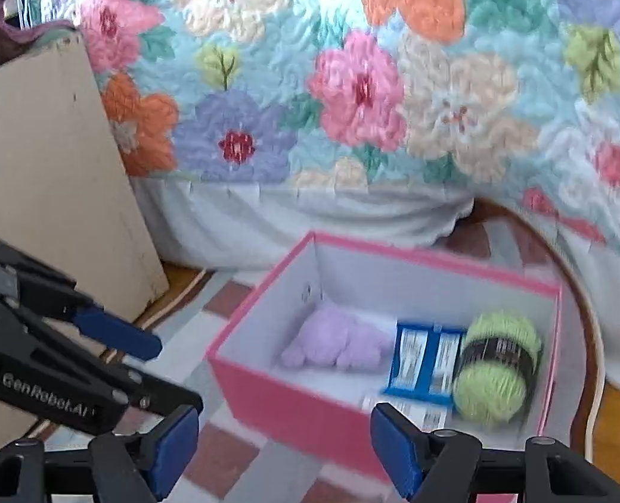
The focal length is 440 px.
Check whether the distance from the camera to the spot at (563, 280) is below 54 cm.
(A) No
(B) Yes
B
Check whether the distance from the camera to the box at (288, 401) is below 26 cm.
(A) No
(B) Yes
A
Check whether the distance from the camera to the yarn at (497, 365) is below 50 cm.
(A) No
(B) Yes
B
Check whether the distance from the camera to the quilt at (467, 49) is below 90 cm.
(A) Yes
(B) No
A
